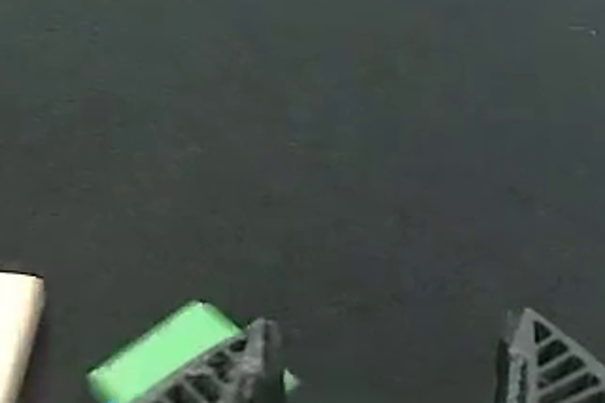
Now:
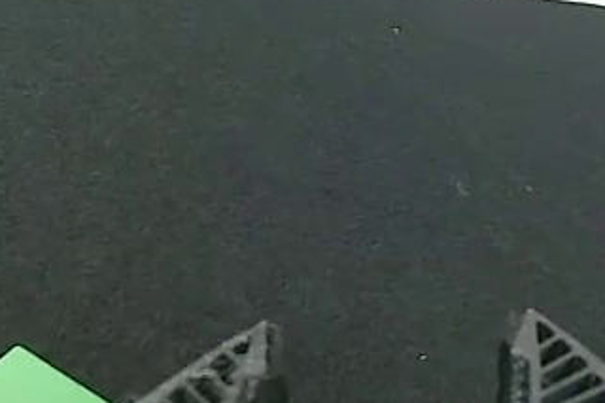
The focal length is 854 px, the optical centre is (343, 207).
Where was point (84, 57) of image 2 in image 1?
[280, 26]
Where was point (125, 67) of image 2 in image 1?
[319, 39]
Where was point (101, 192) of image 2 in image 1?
[292, 161]
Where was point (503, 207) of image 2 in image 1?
out of view
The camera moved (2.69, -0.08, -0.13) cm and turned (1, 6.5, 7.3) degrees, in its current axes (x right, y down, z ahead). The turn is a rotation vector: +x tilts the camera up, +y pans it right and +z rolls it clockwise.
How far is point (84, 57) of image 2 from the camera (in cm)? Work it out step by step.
Same point in image 1: (280, 26)
Lens distortion: small
Without the rotation = (280, 26) rotated by (-1, -6.5, -7.3) degrees = (160, 54)
Parallax in x = 160 - 84 = 76 px
Pixels from centre = 160 - 343 = -183 px
Depth = (focal length * move right - pixels from centre * move ahead) / parallax = (854 * 2.69 - (-183) * (-0.13)) / 76 = (2297.26 - 23.79) / 76 = 2273.47 / 76 = 29.9 cm
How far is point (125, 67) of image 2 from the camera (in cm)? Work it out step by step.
Same point in image 1: (319, 39)
Lens distortion: small
Without the rotation = (319, 39) rotated by (-1, -6.5, -7.3) degrees = (201, 63)
Parallax in x = 201 - 125 = 76 px
Pixels from centre = 201 - 343 = -142 px
Depth = (focal length * move right - pixels from centre * move ahead) / parallax = (854 * 2.69 - (-142) * (-0.13)) / 76 = (2297.26 - 18.46) / 76 = 2278.8 / 76 = 30.0 cm
